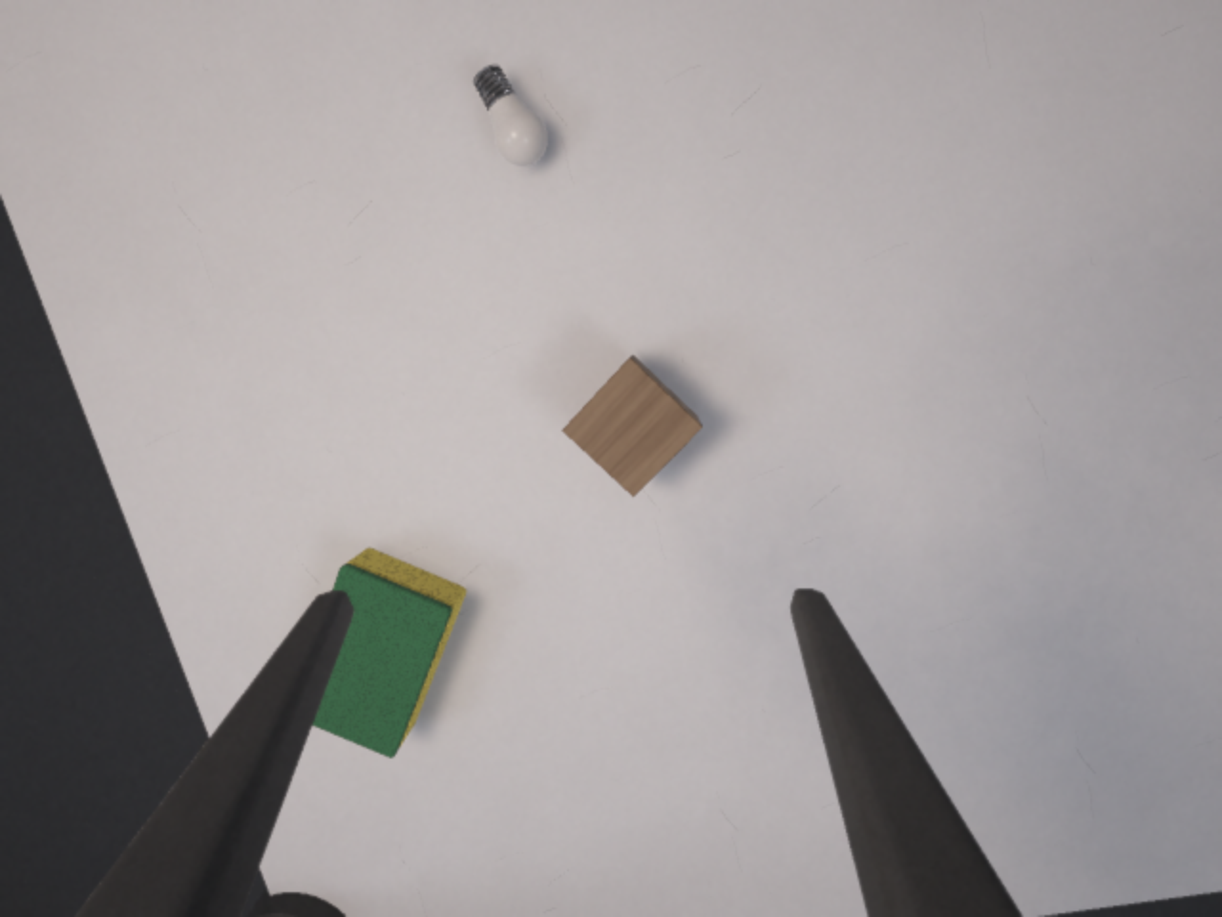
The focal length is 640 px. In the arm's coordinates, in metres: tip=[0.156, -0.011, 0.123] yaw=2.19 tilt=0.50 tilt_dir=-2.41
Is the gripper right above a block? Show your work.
Block: at (632, 426)
Spot straight below the gripper: (622, 446)
Error right in the picture: about 0.006 m
Error up in the picture: about 0.010 m
Picture right, in the arm's axes = (cos(yaw), sin(yaw)) = (cos(2.19), sin(2.19)) = (-0.580, 0.814)
Picture up, in the arm's axes = (-sin(yaw), cos(yaw)) = (-0.814, -0.580)
Move = error right * picture right + error up * picture up = 0.006 * (-0.580, 0.814) + 0.010 * (-0.814, -0.580) = (-0.012, -0.001) m
New position = tip + move = (0.156, -0.011) + (-0.012, -0.001) = (0.144, -0.012) m
Distance to move = sqrt((-0.012)^2 + (-0.001)^2) = 0.012 m
Lined up (within 0.02 m)? 0.012 < 0.02, so yes
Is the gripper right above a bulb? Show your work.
Bulb: at (510, 119)
Spot straight below the gripper: (622, 446)
Error right in the picture: about -0.056 m
Error up in the picture: about 0.160 m
Picture right, in the arm's axes = (cos(yaw), sin(yaw)) = (cos(2.19), sin(2.19)) = (-0.580, 0.814)
Picture up, in the arm's axes = (-sin(yaw), cos(yaw)) = (-0.814, -0.580)
Move = error right * picture right + error up * picture up = -0.056 * (-0.580, 0.814) + 0.160 * (-0.814, -0.580) = (-0.098, -0.138) m
New position = tip + move = (0.156, -0.011) + (-0.098, -0.138) = (0.058, -0.149) m
Distance to move = sqrt((-0.098)^2 + (-0.138)^2) = 0.169 m
Lined up (within 0.02 m)? 0.169 >= 0.02, so no
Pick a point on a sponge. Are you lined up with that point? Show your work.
Sponge: at (386, 650)
Spot straight below the gripper: (622, 446)
Error right in the picture: about -0.136 m
Error up in the picture: about -0.122 m
Picture right, in the arm's axes = (cos(yaw), sin(yaw)) = (cos(2.19), sin(2.19)) = (-0.580, 0.814)
Picture up, in the arm's axes = (-sin(yaw), cos(yaw)) = (-0.814, -0.580)
Move = error right * picture right + error up * picture up = -0.136 * (-0.580, 0.814) + (-0.122) * (-0.814, -0.580) = (0.178, -0.040) m
New position = tip + move = (0.156, -0.011) + (0.178, -0.040) = (0.334, -0.051) m
Distance to move = sqrt(0.178^2 + (-0.040)^2) = 0.182 m
Lined up (within 0.02 m)? 0.182 >= 0.02, so no
